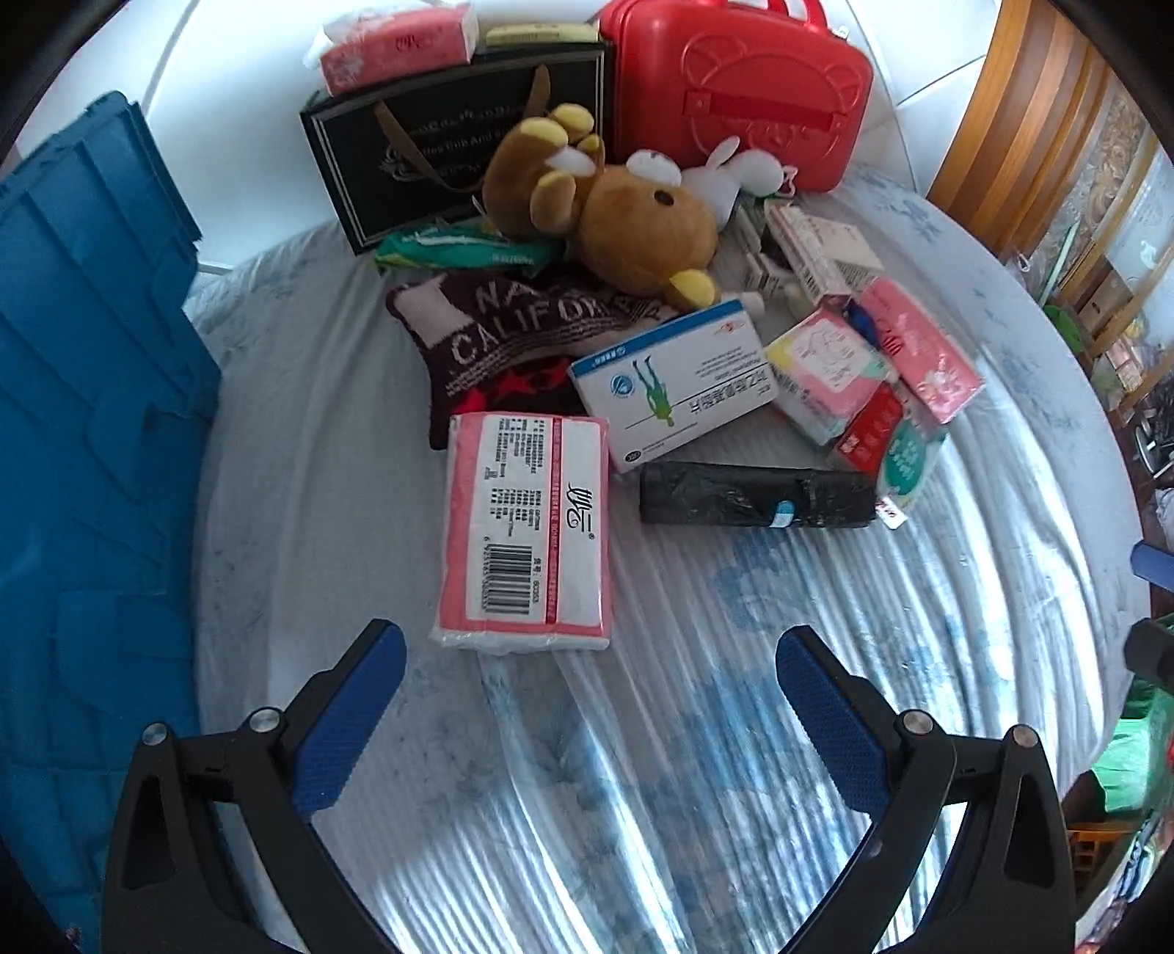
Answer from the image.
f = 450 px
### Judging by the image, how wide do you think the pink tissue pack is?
7.5 centimetres.

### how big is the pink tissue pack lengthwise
11.4 centimetres.

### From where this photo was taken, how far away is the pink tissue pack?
20.1 centimetres.

